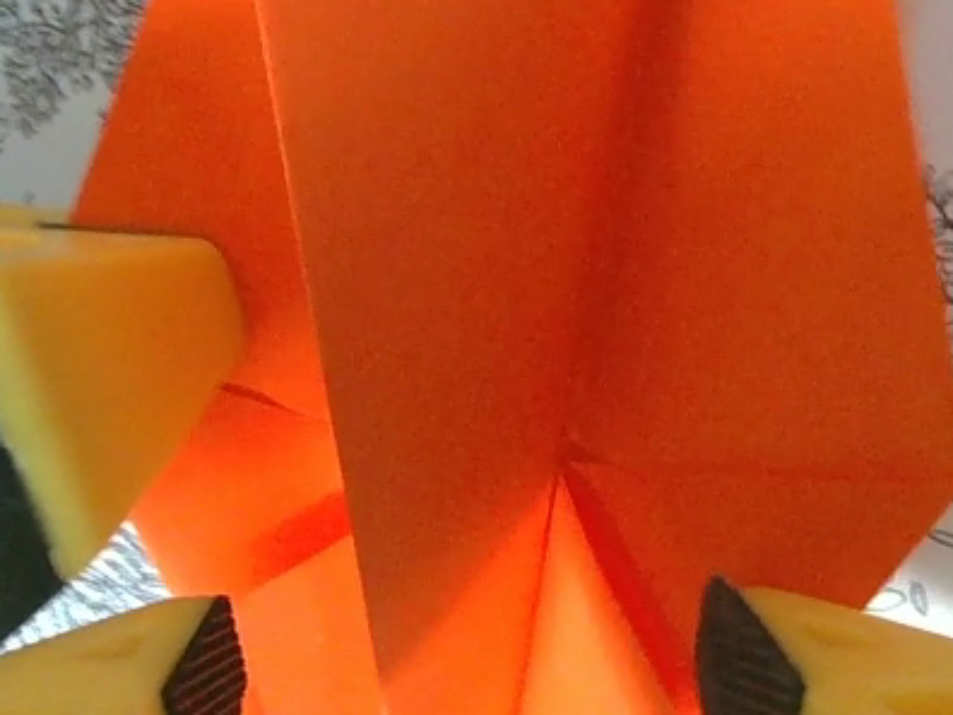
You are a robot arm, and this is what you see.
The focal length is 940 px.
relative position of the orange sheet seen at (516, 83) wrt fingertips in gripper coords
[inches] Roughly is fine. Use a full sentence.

The displacement from the fingertips to the orange sheet in the end-effector frame is 0 in to the right, 2 in up and 1 in forward.

